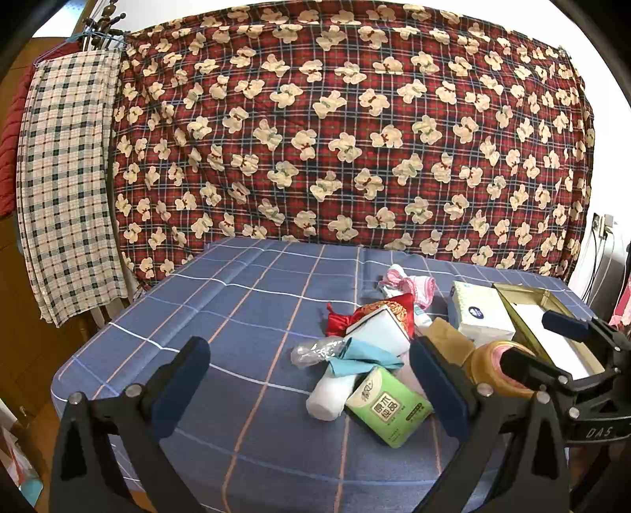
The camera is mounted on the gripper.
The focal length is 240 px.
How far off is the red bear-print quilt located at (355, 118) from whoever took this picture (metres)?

approximately 0.466 metres

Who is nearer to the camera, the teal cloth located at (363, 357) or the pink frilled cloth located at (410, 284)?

the teal cloth

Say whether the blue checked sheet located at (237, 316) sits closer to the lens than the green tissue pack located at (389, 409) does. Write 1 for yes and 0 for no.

0

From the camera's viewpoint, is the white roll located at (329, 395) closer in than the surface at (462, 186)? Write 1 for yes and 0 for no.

1

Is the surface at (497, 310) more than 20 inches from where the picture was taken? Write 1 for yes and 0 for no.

0

